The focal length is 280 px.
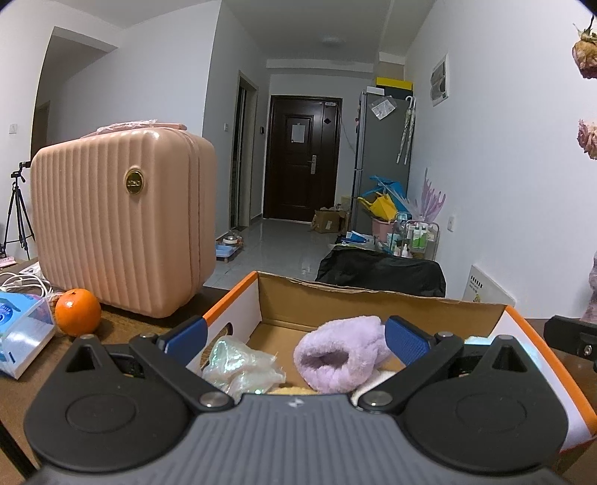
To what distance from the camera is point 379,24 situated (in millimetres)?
2258

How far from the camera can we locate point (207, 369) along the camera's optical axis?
0.627ft

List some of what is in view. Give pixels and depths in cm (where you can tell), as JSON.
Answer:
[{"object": "crumpled iridescent bag", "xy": [238, 364], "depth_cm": 19.1}, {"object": "fluffy lilac slipper", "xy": [341, 358], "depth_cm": 21.2}, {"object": "open cardboard box", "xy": [373, 304], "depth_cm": 31.3}, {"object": "pink ribbed suitcase", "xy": [123, 227], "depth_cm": 27.5}, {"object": "blue tissue pack", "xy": [20, 328]}]

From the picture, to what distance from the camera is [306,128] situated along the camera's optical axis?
14.077 ft

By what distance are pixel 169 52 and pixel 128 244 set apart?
115.71 inches

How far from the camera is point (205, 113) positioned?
229.7 cm

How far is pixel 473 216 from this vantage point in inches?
48.80

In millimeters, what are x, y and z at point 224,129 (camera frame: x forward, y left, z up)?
(2836, 807, 1341)

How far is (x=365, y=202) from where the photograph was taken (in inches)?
99.30

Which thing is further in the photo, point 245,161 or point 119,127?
point 245,161

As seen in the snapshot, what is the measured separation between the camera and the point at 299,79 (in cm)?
400.3

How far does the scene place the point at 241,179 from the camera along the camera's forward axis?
370.2 centimetres

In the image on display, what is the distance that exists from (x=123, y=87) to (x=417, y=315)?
11.140ft

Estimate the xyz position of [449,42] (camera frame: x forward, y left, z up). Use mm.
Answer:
(1357, -1085, 1480)

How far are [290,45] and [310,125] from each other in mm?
1413

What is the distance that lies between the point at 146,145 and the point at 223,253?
248.4 centimetres

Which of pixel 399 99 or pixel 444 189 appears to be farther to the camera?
pixel 399 99

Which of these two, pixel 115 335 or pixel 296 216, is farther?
pixel 296 216
